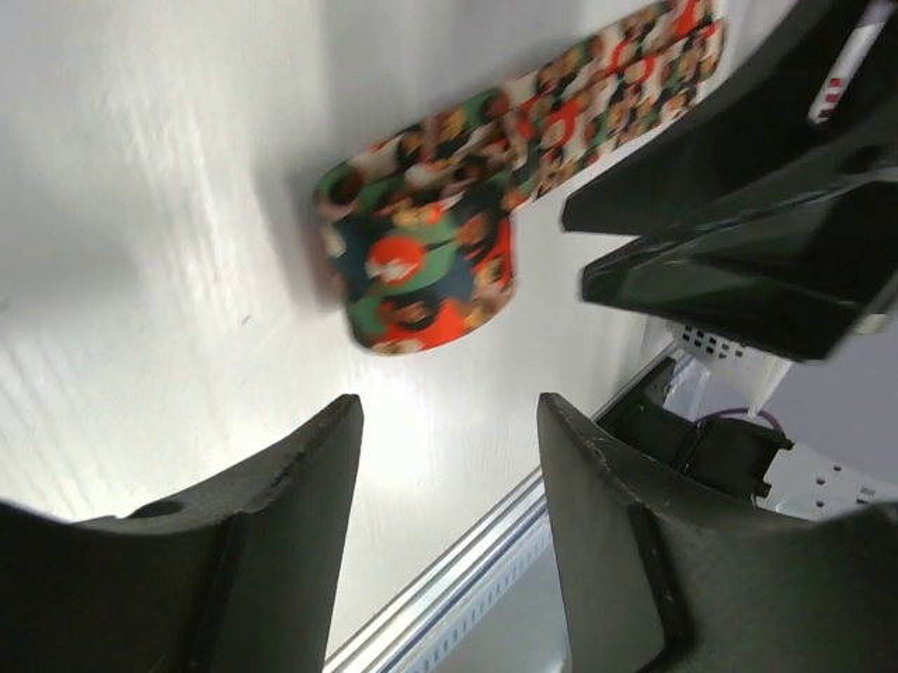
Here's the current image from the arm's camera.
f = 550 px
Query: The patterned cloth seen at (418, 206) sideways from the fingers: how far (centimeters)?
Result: left by 0.9
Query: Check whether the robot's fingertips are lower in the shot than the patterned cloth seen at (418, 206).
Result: yes
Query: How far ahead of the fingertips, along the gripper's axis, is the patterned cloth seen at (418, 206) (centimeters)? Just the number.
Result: 6.6
